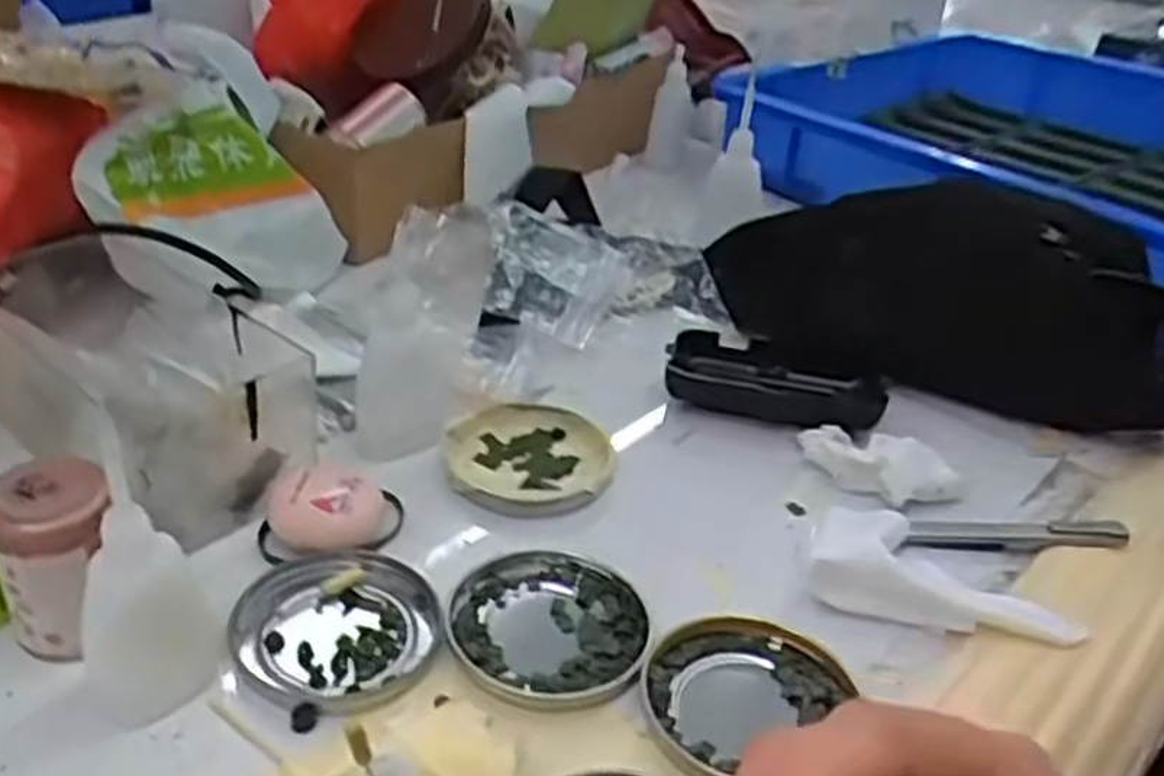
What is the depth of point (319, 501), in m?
0.43
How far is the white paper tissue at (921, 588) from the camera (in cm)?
42.3
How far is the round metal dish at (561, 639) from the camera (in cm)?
40.7
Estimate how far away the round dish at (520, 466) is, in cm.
50.1
